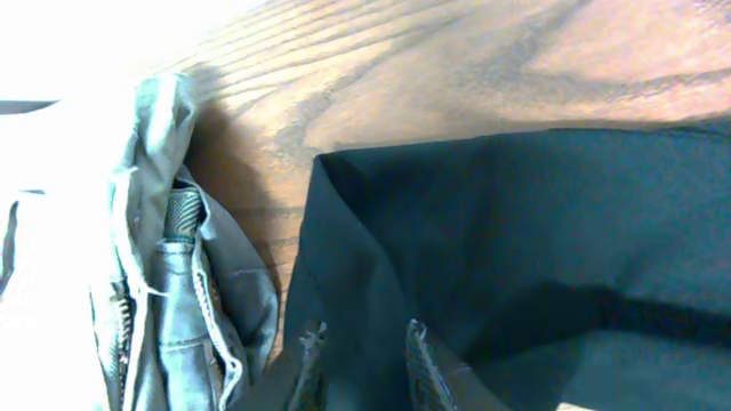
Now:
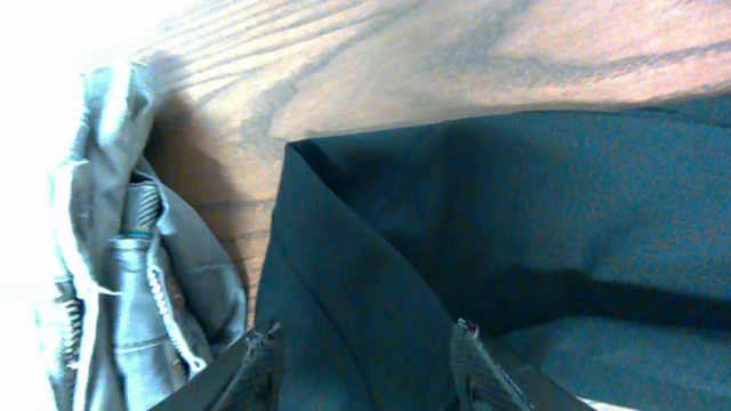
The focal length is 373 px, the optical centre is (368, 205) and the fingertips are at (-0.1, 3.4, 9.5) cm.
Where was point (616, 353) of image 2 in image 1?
[646, 368]
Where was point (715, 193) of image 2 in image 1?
out of view
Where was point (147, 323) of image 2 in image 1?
[190, 324]
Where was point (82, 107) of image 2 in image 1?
[134, 117]
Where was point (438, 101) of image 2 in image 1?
[470, 116]
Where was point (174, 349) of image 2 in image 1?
[212, 349]
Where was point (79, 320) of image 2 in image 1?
[130, 318]
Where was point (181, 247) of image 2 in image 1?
[220, 251]
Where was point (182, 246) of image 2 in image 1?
[221, 250]
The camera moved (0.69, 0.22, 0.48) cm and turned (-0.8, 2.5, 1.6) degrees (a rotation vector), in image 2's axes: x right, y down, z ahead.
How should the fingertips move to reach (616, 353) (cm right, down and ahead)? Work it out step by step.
In image 1: (646, 368)
Lens distortion: small
With the camera's turn undone = (646, 368) rotated by (0.8, -2.5, -1.6) degrees = (624, 350)
Parallax in x = 624 − 616 = 8 px, too small to triangulate
Depth ≈ 12.5 cm
Right of the camera = (x − centre x) × depth / focal length = (616 − 368) × 12.5 / 373 = 8.3 cm
Down from the camera = (y − centre y) × depth / focal length = (353 − 205) × 12.5 / 373 = 5.0 cm
Offset = (right, down, depth) − fingertips = (8.3, 5.0, 12.5) − (-0.1, 3.4, 9.5) = (8.4, 1.6, 3.0) cm
Between the fingers? no
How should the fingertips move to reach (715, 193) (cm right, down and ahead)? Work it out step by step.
In image 1: out of view, so can't triangulate
Depth ≈ 12.8 cm
Right of the camera ≈ 12.1 cm
Down from the camera ≈ -0.4 cm
Offset = (right, down, depth) − fingertips = (12.1, -0.4, 12.8) − (-0.1, 3.4, 9.5) = (12.2, -3.8, 3.3) cm
Between the fingers? no
